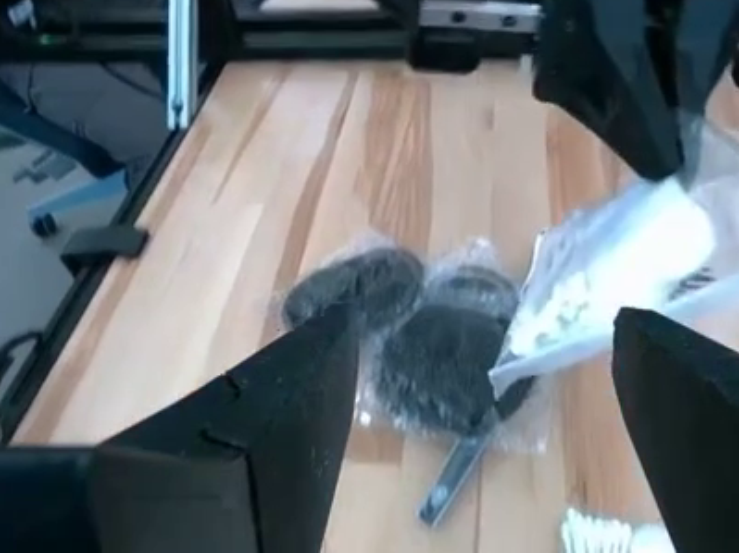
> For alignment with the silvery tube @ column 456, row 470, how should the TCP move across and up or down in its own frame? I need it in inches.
right by 0.1, down by 7.0
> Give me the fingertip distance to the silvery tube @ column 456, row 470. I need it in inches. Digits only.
9.2
